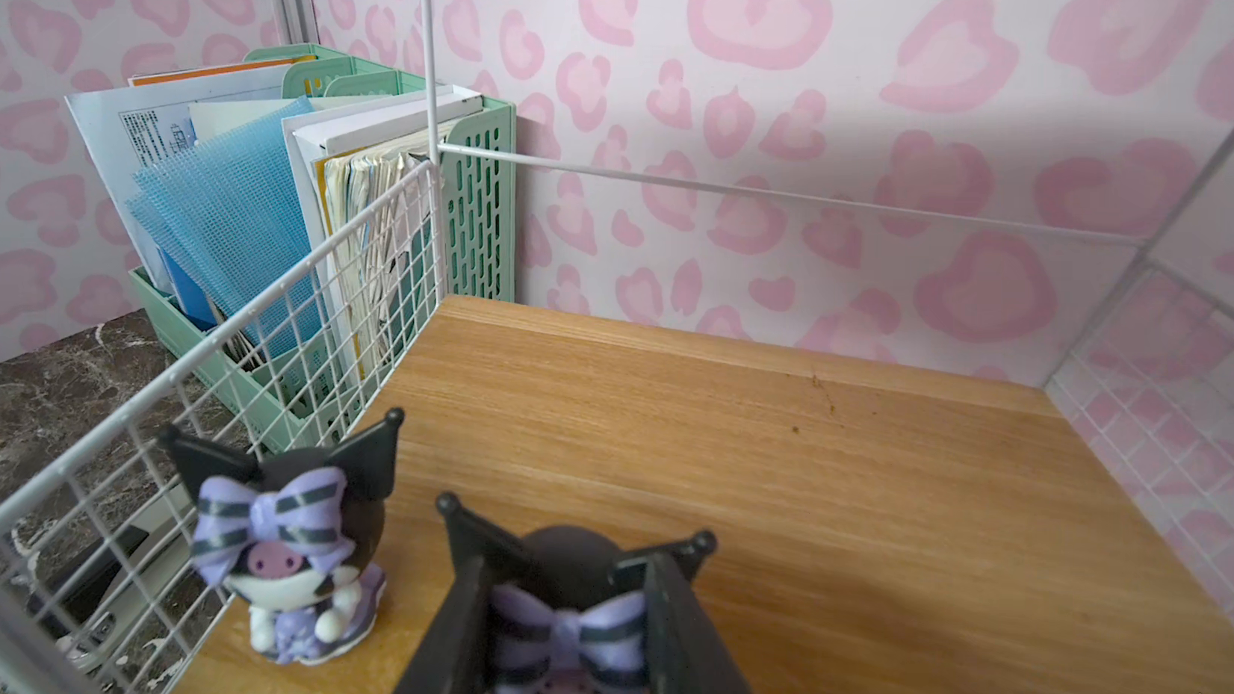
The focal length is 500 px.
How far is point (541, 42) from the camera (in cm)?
46.7
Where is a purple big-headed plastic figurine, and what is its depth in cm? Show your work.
Location: (289, 514)
Endpoints: (283, 453), (299, 661)
Size in the image = sqrt((299 - 283)^2 + (661 - 453)^2) = 209 px
True size ≈ 4.7 cm
Depth = focal length * true size / size in the image = 500 * 4.7 / 209 = 11.2 cm
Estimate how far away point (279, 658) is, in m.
0.121
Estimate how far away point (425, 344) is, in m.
0.237
